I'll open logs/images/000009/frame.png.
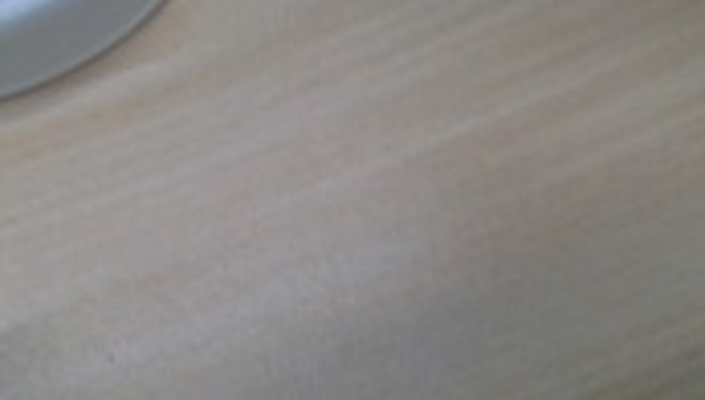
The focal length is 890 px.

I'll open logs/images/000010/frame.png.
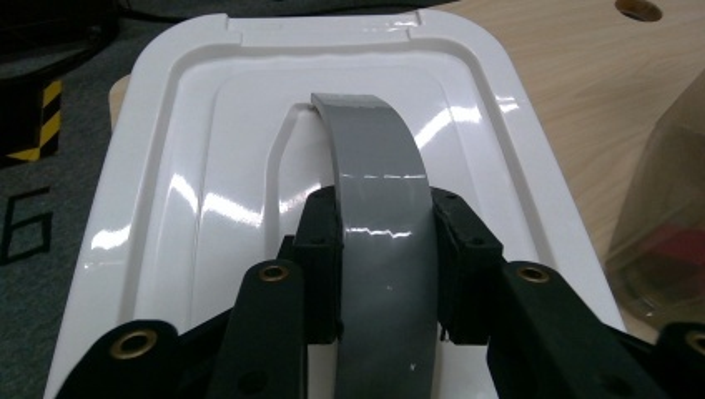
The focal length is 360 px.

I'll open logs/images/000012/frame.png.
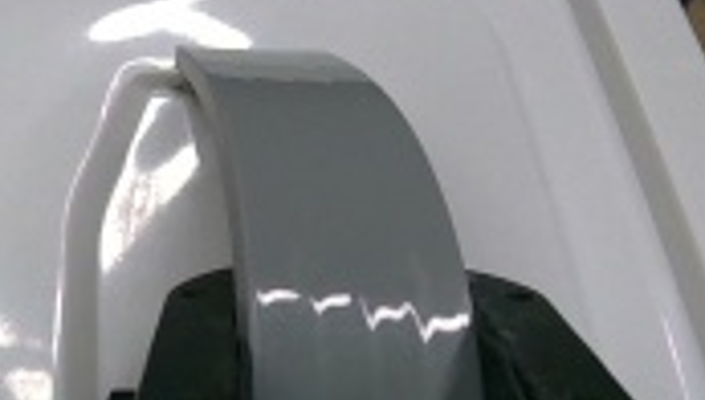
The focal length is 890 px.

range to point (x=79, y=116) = 17.4 centimeters
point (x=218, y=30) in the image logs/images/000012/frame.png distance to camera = 18.6 centimeters
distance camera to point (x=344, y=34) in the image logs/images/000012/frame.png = 19.0 centimeters
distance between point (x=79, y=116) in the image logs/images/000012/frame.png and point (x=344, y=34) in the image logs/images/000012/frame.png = 5.7 centimeters
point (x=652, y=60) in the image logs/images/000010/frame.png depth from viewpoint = 36.4 centimeters
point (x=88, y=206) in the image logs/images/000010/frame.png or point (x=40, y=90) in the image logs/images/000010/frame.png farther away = point (x=40, y=90) in the image logs/images/000010/frame.png
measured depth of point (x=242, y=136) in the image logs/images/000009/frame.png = 13.0 centimeters
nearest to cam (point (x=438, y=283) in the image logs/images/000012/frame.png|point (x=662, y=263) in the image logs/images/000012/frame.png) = point (x=438, y=283) in the image logs/images/000012/frame.png
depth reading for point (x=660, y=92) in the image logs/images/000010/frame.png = 33.9 centimeters
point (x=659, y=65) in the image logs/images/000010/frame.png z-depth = 36.0 centimeters
